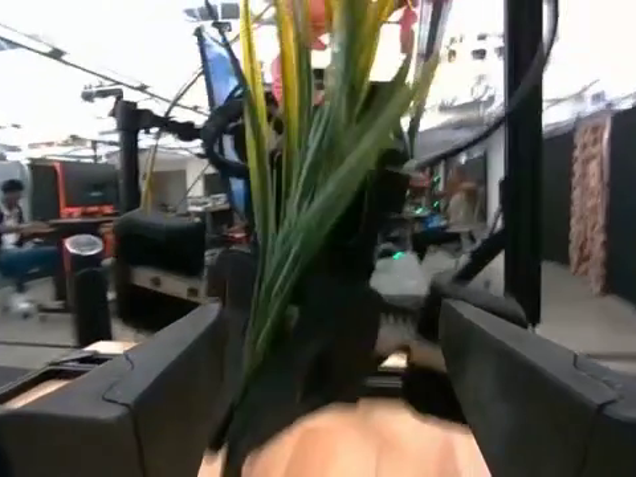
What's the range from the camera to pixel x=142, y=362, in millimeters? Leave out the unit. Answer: 70
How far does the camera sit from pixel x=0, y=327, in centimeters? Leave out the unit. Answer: 368.3
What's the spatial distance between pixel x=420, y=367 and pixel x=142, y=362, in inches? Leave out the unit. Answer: 6.0
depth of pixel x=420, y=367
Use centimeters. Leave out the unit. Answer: 19.6
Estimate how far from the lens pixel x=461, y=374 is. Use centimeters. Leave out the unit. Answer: 9.6
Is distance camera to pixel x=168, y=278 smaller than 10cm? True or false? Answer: false
